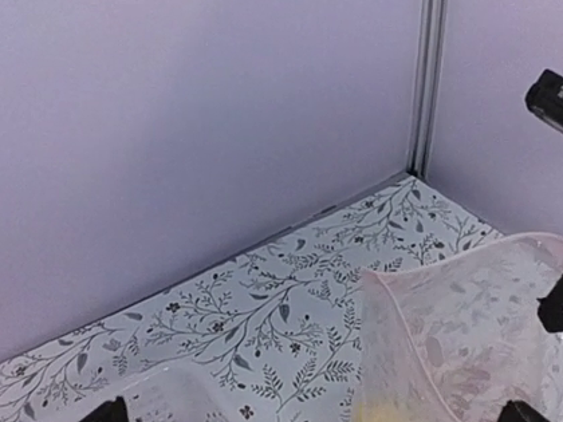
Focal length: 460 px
Find the difference in distance from the camera, pixel (266,367) versus pixel (408,334). Tell me briefly. 34.0 cm farther.
Pixel (160,75) vs pixel (472,83): is the first one nearer the camera? Yes or no? Yes.
Say how far pixel (358,351) is from pixel (263,43). Tell me briefly. 40.5 cm or so.
distance camera pixel (102,287)
Tell me briefly. Looks like 59.5 cm.
How far away does pixel (358,351) sit from the point where this was shot? Answer in a sentence. Pixel (358,351) sits about 54.6 cm away.
